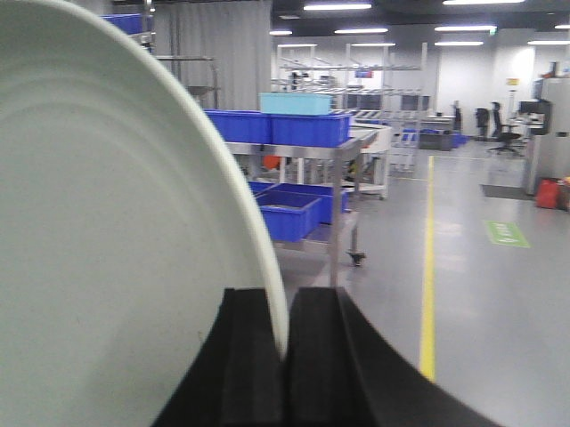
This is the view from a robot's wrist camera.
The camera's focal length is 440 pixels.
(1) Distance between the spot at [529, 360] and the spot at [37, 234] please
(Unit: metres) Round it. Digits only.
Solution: 2.2
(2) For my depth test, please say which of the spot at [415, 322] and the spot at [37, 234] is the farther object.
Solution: spot at [415, 322]
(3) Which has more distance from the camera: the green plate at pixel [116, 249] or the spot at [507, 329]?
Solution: spot at [507, 329]
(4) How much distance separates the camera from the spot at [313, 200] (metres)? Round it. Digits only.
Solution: 2.2
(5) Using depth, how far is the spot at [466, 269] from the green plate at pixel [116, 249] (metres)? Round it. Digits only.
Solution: 3.0
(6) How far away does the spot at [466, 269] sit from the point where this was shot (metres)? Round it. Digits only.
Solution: 2.8
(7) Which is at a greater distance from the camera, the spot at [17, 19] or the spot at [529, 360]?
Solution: spot at [529, 360]
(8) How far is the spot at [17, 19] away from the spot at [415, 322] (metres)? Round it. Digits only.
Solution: 2.3
